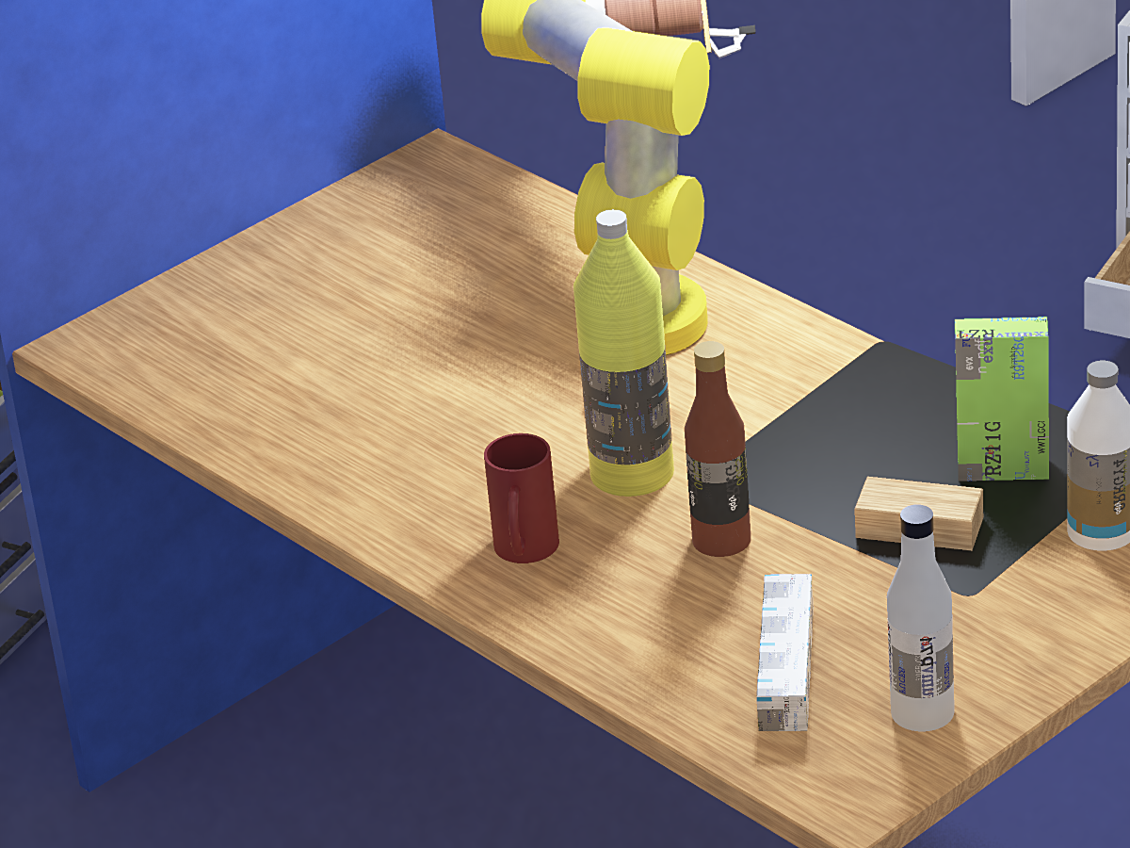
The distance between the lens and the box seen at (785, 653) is three hundred fifty-four centimetres.
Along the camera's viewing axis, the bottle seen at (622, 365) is three hundred seventy-five centimetres out.
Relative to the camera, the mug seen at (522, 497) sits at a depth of three hundred seventy-two centimetres.
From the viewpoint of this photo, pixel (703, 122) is five hundred seventy-five centimetres away.
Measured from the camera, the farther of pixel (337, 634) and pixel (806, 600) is pixel (337, 634).
